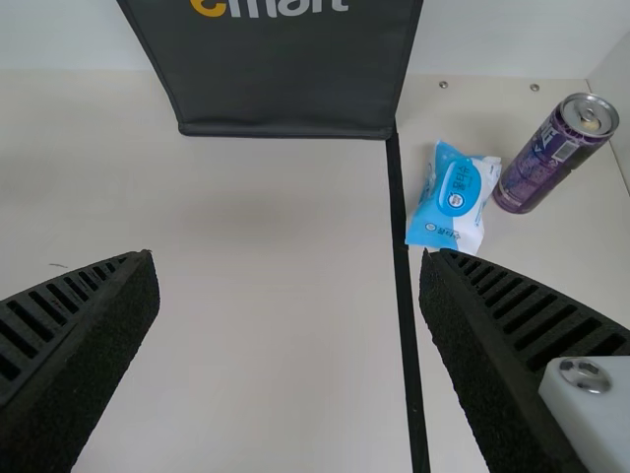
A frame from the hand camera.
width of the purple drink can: 2.1 inches
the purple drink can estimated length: 6.1 inches
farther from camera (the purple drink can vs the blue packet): the blue packet
